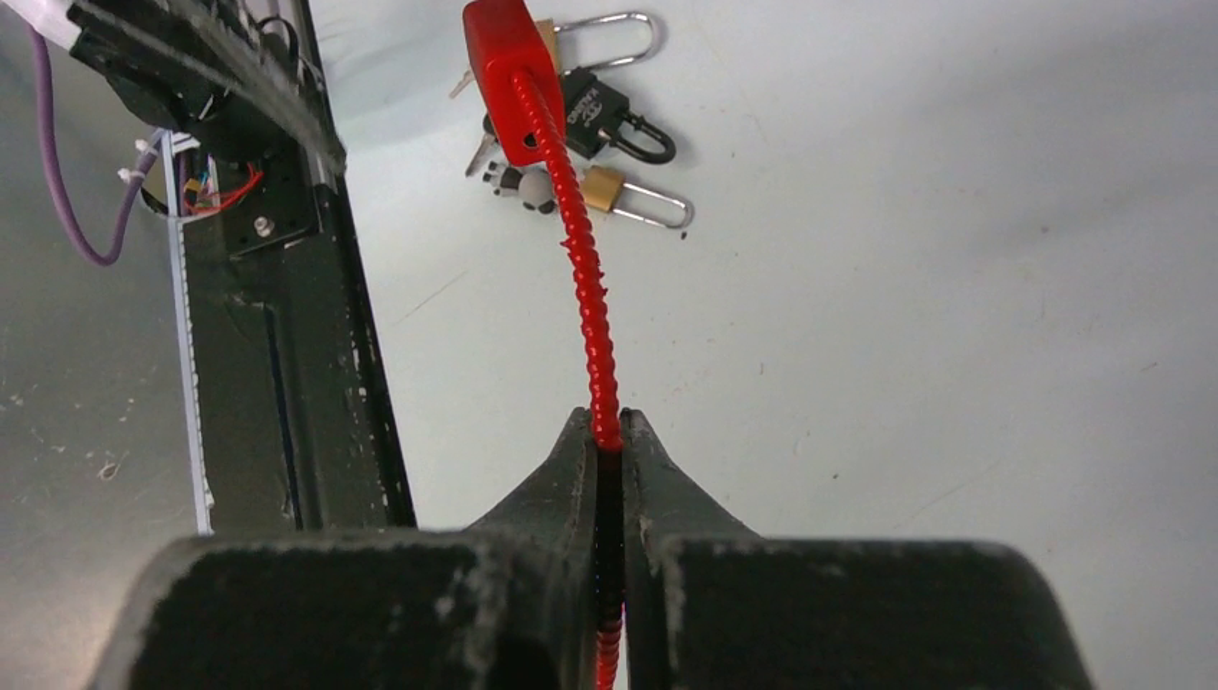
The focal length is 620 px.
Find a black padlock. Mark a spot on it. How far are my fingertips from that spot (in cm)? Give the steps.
Where the fingertips would meet: pixel (611, 419), depth ≈ 14.9 cm
Black padlock: pixel (598, 114), depth ≈ 43.9 cm
Forward = object depth − fingertip depth = 43.9 − 14.9 = 29.0 cm
Right of the fingertips ≈ -1.1 cm
Down from the fingertips ≈ -18.3 cm
Straight-line distance = √(forward² + right² + down²) = √(29.0² + (-1.1)² + (-18.3)²) = 34.3 cm
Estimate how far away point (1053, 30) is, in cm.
45.2
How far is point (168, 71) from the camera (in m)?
0.37
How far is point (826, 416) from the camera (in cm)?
38.9
